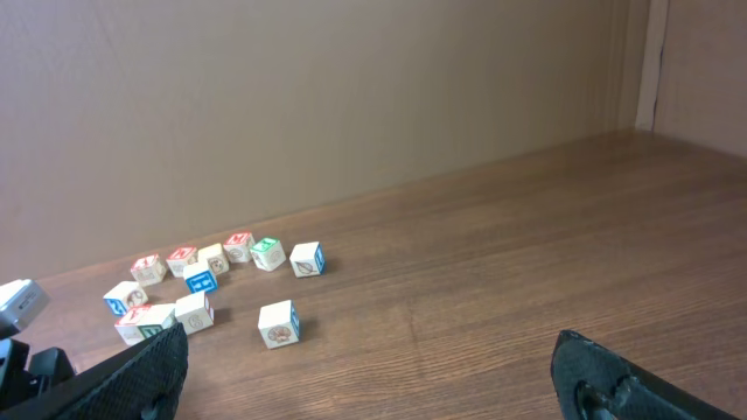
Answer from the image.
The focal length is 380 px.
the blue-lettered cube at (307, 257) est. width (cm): 4
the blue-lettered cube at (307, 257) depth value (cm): 44
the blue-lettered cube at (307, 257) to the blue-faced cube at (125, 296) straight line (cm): 23
